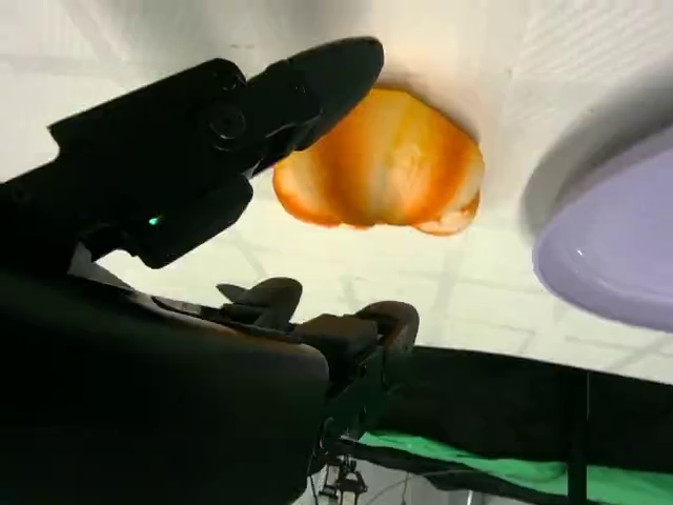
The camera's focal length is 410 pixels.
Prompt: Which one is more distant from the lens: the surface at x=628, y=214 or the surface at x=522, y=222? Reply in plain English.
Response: When the surface at x=628, y=214 and the surface at x=522, y=222 are compared by camera distance, the farther is the surface at x=522, y=222.

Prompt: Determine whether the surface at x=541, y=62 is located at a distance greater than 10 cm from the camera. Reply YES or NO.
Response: YES

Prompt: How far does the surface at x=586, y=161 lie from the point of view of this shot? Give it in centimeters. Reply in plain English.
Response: The surface at x=586, y=161 is at a depth of 18.9 cm.

